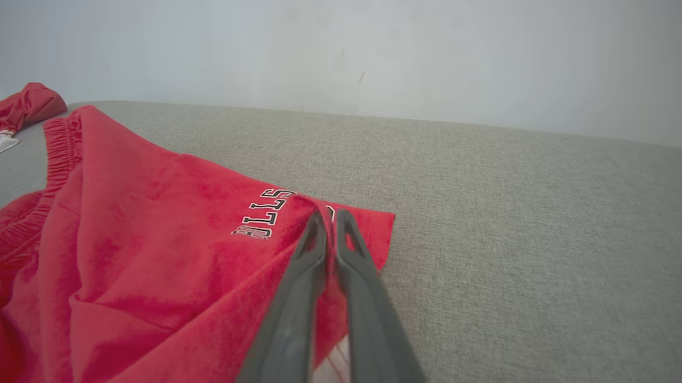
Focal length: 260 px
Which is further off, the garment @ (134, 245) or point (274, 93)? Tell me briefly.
Probably point (274, 93).
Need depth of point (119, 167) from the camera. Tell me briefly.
It's roughly 17.3 cm from the lens.
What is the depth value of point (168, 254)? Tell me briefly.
I'd estimate 13.6 cm.
